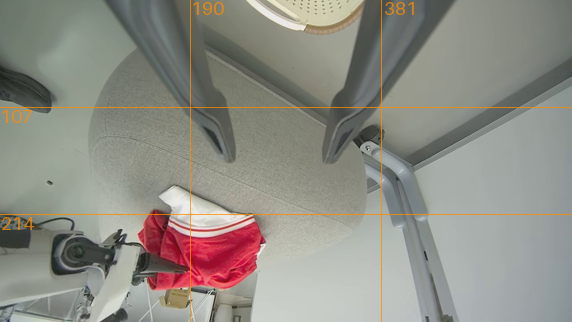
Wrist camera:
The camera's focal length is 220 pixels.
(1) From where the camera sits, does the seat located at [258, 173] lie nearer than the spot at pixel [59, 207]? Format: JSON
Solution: {"estimate": true}
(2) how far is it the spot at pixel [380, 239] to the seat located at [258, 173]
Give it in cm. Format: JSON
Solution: {"estimate_cm": 52.8}
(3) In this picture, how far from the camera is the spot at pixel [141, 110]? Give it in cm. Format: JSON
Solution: {"estimate_cm": 30.9}
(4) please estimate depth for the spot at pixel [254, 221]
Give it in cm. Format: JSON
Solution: {"estimate_cm": 39.7}
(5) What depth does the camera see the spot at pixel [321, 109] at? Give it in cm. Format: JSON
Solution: {"estimate_cm": 62.3}
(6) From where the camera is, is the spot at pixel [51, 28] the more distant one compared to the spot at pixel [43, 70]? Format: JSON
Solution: {"estimate": false}
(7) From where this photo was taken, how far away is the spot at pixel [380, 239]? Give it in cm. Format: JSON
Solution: {"estimate_cm": 69.9}
